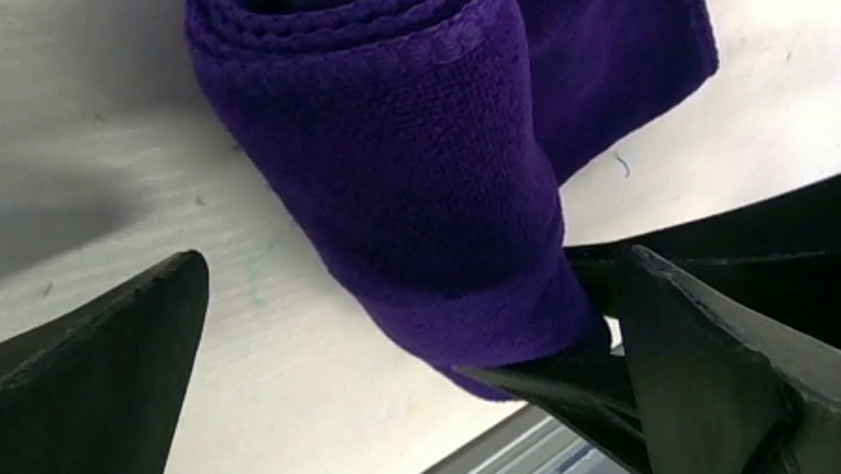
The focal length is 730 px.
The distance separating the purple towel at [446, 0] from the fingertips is 61 millimeters.
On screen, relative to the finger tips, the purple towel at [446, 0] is higher.
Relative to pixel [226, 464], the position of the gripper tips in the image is higher.
